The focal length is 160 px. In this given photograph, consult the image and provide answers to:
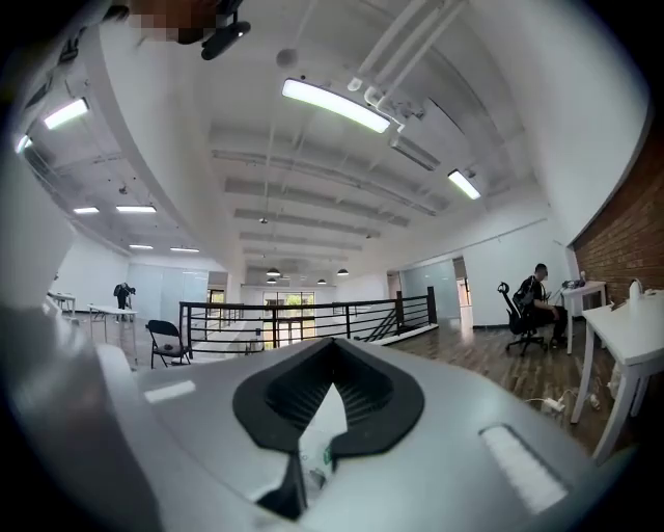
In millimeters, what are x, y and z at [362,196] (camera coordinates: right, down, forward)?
(655, -1617, 3742)

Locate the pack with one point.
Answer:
(314, 457)

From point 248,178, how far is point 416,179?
11.633ft

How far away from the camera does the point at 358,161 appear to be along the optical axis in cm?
255.0

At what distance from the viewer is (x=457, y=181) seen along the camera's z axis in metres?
2.08

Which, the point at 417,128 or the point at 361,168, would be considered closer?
the point at 417,128

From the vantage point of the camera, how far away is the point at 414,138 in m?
1.41

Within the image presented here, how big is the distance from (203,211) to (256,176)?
4.097ft

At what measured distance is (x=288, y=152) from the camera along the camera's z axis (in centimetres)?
211.4

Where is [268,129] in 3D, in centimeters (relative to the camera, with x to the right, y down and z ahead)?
(-99.6, -191.7, 176.4)

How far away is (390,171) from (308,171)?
1598 mm

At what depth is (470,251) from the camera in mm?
3245

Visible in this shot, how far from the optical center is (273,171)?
2713 mm

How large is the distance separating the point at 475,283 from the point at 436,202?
7.619ft

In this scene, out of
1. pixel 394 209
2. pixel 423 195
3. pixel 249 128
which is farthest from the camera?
pixel 394 209

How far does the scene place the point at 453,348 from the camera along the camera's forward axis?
211.7 cm

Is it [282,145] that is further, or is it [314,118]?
[282,145]

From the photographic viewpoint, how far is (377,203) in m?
4.02
